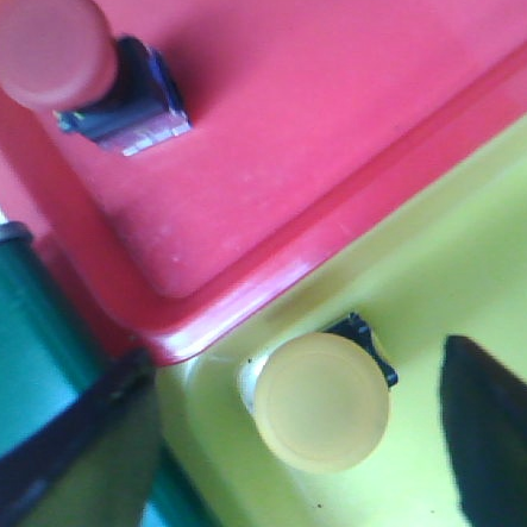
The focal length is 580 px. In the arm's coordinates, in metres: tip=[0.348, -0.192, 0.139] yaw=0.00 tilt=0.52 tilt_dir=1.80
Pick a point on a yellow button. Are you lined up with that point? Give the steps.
Yellow button: at (322, 396)
Spot straight below the gripper: (327, 366)
Offset right in the picture ≈ -0.002 m
Offset up in the picture ≈ -0.008 m
Picture right, in the arm's axes = (cos(yaw), sin(yaw)) = (cos(0.00), sin(0.00)) = (1.000, 0.000)
Picture up, in the arm's axes = (-sin(yaw), cos(yaw)) = (0.000, 1.000)
Move = offset right × picture right + offset up × picture up = -0.002 × (1.000, 0.000) + (-0.008) × (0.000, 1.000) = (-0.002, -0.008) m
New position = tip + move = (0.348, -0.192) + (-0.002, -0.008) = (0.346, -0.200) m
Length of the move = √((-0.002)² + (-0.008)²) = 0.008 m
Lined up (within 0.02 m)? 0.008 < 0.02, so yes
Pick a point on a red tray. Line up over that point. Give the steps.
Red tray: at (340, 80)
Spot straight below the gripper: (327, 366)
Offset right in the picture ≈ 0.002 m
Offset up in the picture ≈ 0.110 m
Picture right, in the arm's axes = (cos(yaw), sin(yaw)) = (cos(0.00), sin(0.00)) = (1.000, 0.000)
Picture up, in the arm's axes = (-sin(yaw), cos(yaw)) = (0.000, 1.000)
Move = offset right × picture right + offset up × picture up = 0.002 × (1.000, 0.000) + 0.110 × (0.000, 1.000) = (0.002, 0.110) m
New position = tip + move = (0.348, -0.192) + (0.002, 0.110) = (0.350, -0.082) m
Length of the move = √(0.002² + 0.110²) = 0.110 m
Lined up to begin with (within 0.02 m)? 0.110 ≥ 0.02, so no
